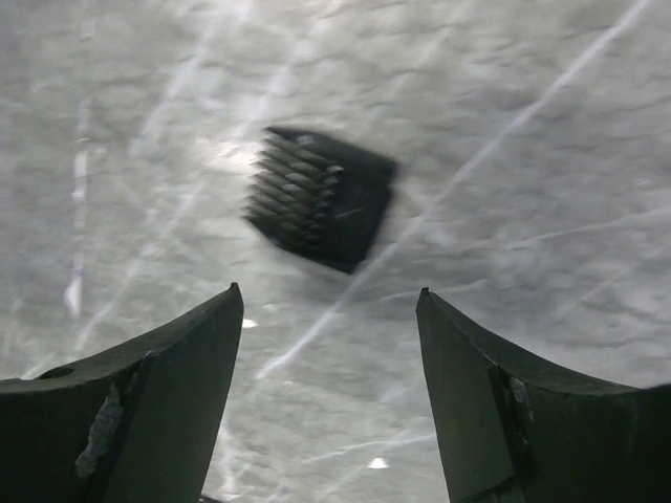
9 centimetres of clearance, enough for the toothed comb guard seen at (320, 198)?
Yes

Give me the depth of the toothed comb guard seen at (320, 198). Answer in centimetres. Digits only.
15.8

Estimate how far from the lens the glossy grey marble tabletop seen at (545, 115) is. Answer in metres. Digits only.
0.144

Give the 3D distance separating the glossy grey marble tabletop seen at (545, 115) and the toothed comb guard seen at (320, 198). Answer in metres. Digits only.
0.086

